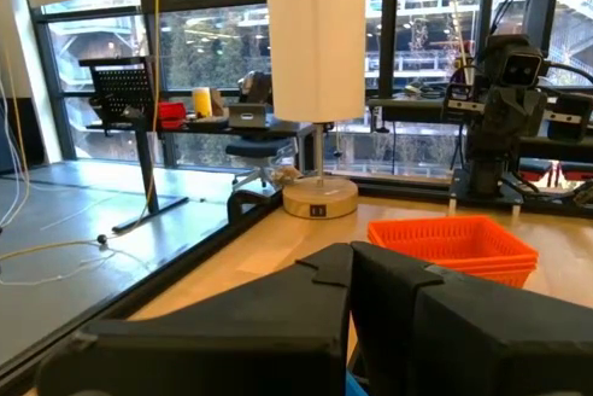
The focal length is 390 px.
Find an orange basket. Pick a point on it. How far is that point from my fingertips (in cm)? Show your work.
Where the fingertips would meet: pixel (350, 261), depth ≈ 11.0 cm
Orange basket: pixel (468, 244), depth ≈ 46.5 cm
Ahead = object depth − fingertip depth = 46.5 − 11.0 = 35.5 cm
Right of the fingertips ≈ 17.4 cm
Down from the fingertips ≈ 4.2 cm
Total distance = √(ahead² + right² + down²) = √(35.5² + 17.4² + 4.2²) = 39.8 cm
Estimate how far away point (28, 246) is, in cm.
241.0
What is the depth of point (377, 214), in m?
0.711
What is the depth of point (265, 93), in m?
3.097
